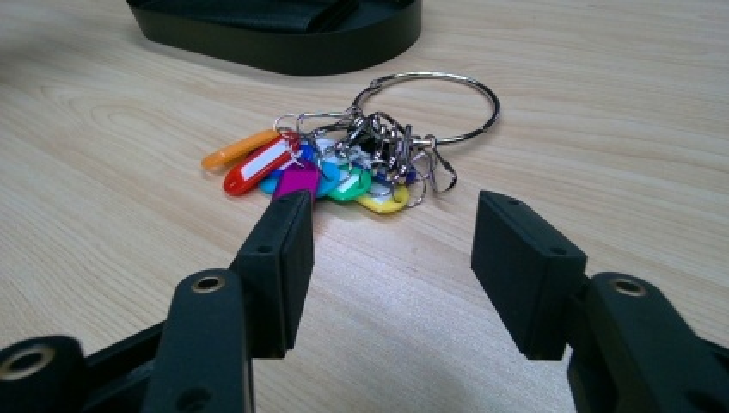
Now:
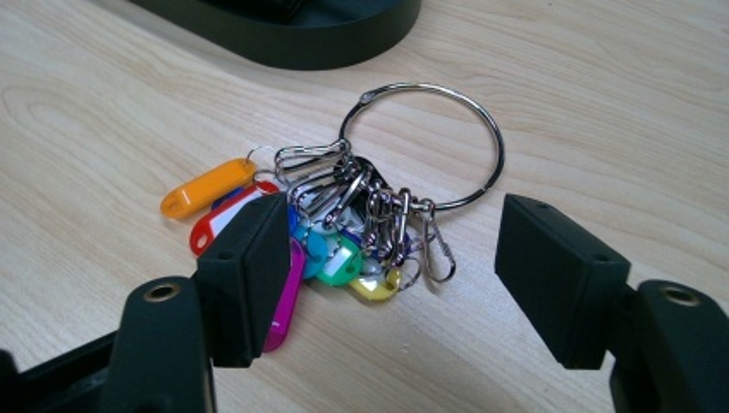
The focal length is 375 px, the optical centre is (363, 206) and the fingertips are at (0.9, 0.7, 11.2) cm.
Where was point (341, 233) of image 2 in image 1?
[352, 163]
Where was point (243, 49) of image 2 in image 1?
[274, 65]
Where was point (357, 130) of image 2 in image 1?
[368, 107]
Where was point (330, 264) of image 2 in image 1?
[343, 186]
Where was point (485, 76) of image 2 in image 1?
[481, 65]
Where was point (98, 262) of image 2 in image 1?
[147, 205]
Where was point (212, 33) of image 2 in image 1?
[252, 58]
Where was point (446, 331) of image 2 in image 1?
[453, 235]
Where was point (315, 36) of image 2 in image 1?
[332, 41]
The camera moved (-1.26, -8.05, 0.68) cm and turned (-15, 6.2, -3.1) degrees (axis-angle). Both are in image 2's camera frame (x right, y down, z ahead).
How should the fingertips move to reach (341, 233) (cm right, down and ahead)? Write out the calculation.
In image 1: (352, 163)
Lens distortion: small
With the camera's turn undone = (352, 163) rotated by (15, -6.2, 3.1) degrees = (314, 55)
Shift in y = 55 - 233 = -178 px
Pixels from centre = 55 - 206 = -151 px
Depth = (focal length * move down - pixels from centre * move ahead) / shift = (375 * (-8.05) - (-151) * 0.68) / (-178) = (-3018.75 - (-102.68)) / (-178) = -2916.07 / (-178) = 16.4 cm
Right of the camera = (x - centre x) * depth / focal length = (341 - 363) * 16.4 / 375 = -1.0 cm
Down from the camera = (y - centre y) * depth / focal length = (233 - 206) * 16.4 / 375 = 1.2 cm
Offset = (right, down, depth) - fingertips = (-1.0, 1.2, 16.4) - (0.9, 0.7, 11.2) = (-1.9, 0.5, 5.2) cm
Would the fingertips close on that exact spot? no
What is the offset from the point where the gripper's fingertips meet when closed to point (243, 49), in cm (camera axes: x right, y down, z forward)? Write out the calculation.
In image 1: (274, 65)
Lens distortion: small
With the camera's turn undone = (274, 65) rotated by (15, -6.2, 3.1) degrees = (224, -78)
Shift in y = -78 - 49 = -127 px
Pixels from centre = -78 - 206 = -284 px
Depth = (focal length * move down - pixels from centre * move ahead) / shift = (375 * (-8.05) - (-284) * 0.68) / (-127) = (-3018.75 - (-193.12)) / (-127) = -2825.63 / (-127) = 22.2 cm
Right of the camera = (x - centre x) * depth / focal length = (243 - 363) * 22.2 / 375 = -7.1 cm
Down from the camera = (y - centre y) * depth / focal length = (49 - 206) * 22.2 / 375 = -9.3 cm
Offset = (right, down, depth) - fingertips = (-7.1, -9.3, 22.2) - (0.9, 0.7, 11.2) = (-8.0, -10.0, 11.0) cm
Would the fingertips close on that exact spot? no
